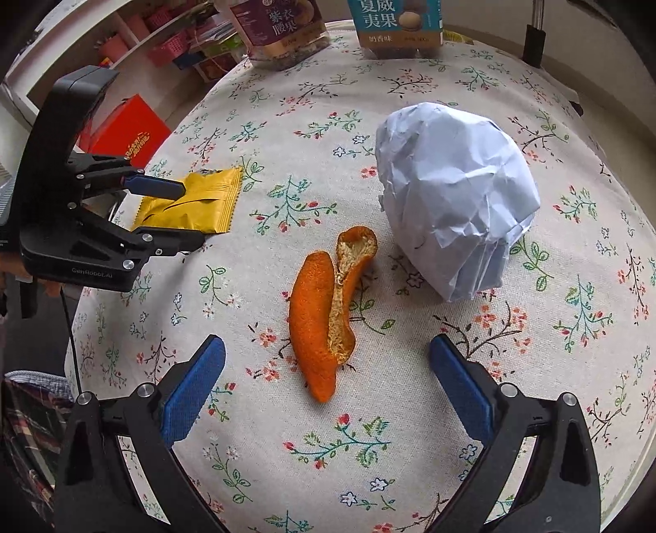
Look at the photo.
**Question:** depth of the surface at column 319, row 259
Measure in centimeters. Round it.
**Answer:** 13 cm, roughly.

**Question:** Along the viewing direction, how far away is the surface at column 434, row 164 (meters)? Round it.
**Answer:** Estimated at 0.08 m.

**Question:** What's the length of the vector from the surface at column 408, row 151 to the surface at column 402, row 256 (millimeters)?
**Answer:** Somewhere around 61 mm.

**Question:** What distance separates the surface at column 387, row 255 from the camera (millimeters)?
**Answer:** Approximately 134 mm.

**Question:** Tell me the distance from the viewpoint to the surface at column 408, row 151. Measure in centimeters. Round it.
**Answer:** Looks like 8 cm.

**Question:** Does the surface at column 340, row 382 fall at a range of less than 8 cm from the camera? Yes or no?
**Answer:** no

